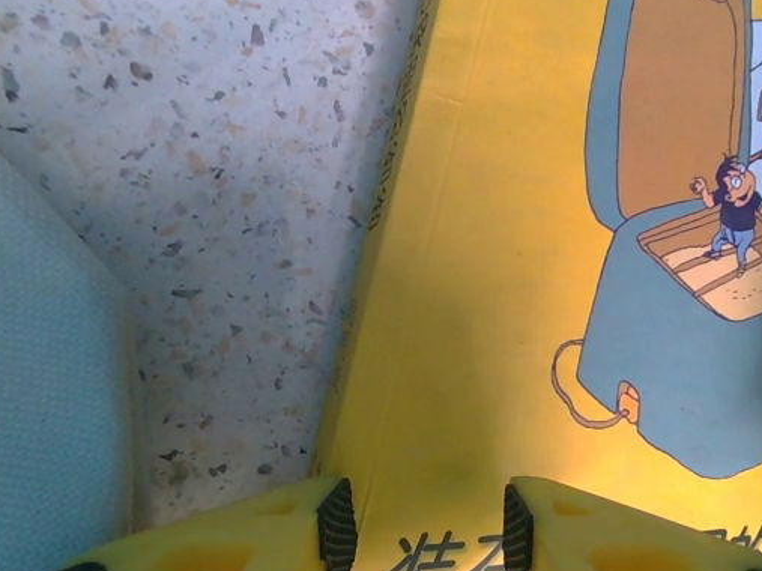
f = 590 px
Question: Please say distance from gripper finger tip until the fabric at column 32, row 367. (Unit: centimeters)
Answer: 5.8 cm

